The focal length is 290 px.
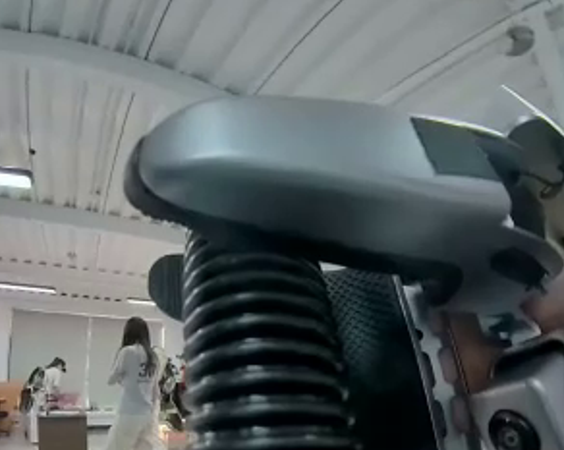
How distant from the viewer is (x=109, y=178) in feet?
8.583

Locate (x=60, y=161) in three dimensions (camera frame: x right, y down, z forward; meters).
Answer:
(-1.863, -0.682, 2.305)

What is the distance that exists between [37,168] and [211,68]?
1.803 m

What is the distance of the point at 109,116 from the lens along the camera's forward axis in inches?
80.97

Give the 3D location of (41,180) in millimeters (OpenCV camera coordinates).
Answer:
(-2223, -589, 2443)

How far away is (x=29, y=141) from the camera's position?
204.3 centimetres

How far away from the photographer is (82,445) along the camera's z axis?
5.853 ft

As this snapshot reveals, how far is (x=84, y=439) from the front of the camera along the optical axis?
182.4 centimetres

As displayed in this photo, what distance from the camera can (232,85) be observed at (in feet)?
6.603

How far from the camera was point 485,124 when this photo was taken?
2.198m

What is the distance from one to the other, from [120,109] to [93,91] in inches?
8.82

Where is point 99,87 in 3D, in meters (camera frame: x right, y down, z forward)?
(-1.166, -0.992, 1.842)

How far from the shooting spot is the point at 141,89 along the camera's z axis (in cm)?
172.6

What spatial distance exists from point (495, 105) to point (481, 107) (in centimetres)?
10.5

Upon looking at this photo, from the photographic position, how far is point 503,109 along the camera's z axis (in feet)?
6.684
